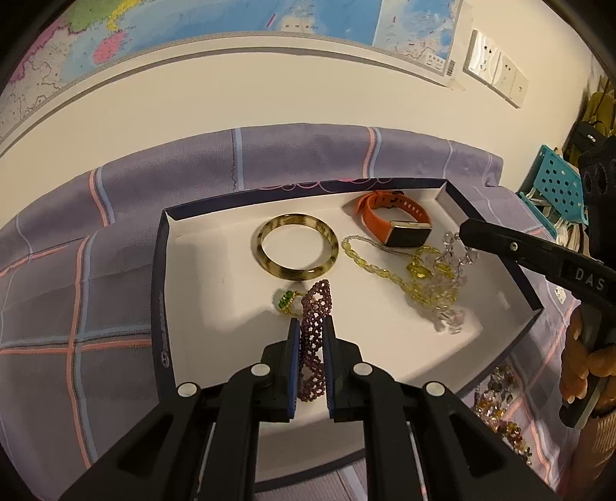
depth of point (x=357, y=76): 20.7cm
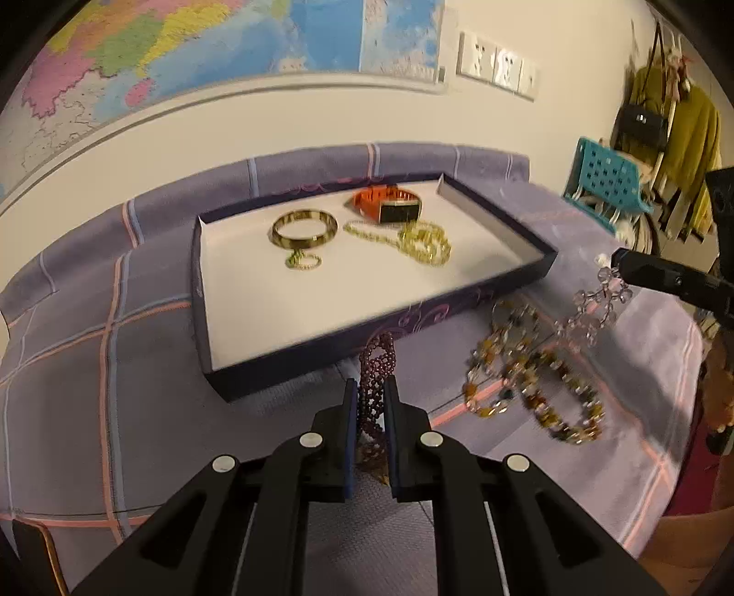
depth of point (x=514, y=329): 19.1cm
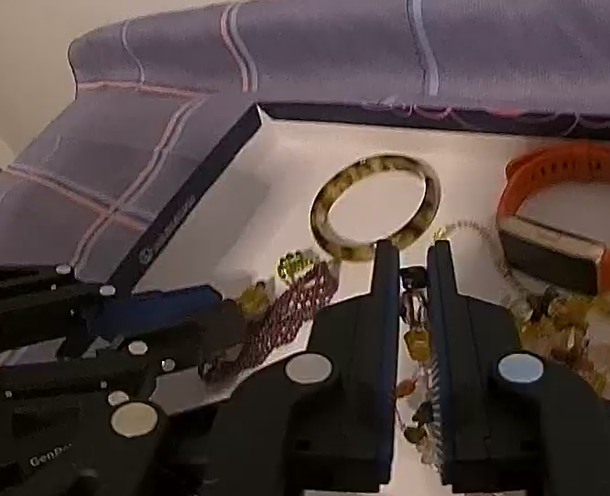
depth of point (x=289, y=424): 7.5cm
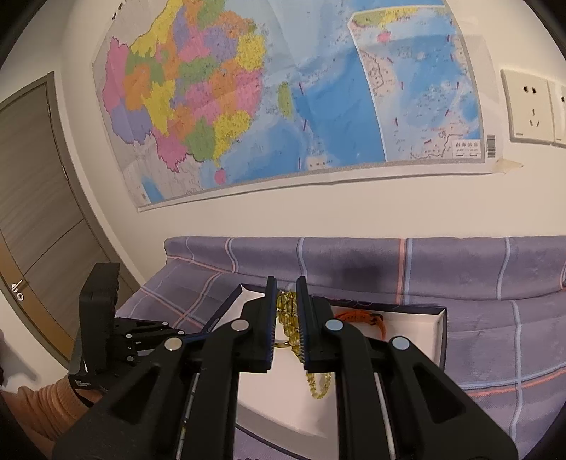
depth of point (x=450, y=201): 22.0cm
